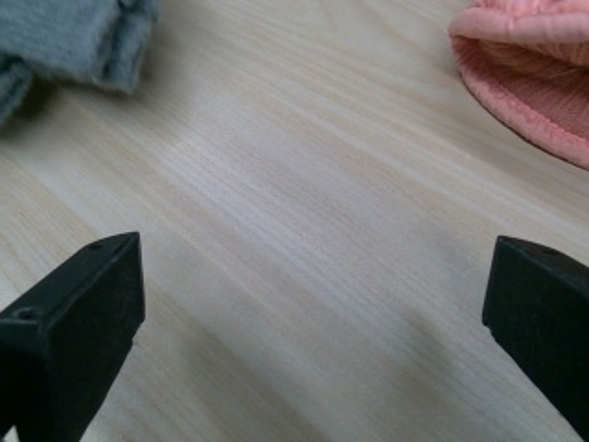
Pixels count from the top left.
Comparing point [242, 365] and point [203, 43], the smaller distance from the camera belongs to point [242, 365].
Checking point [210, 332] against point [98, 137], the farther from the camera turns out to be point [98, 137].
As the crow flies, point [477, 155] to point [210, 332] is 0.110 meters.
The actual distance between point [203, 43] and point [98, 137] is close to 0.060 meters.
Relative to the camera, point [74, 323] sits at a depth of 0.061 meters.
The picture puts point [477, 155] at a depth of 0.145 meters.
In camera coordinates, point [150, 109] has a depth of 0.148 meters.
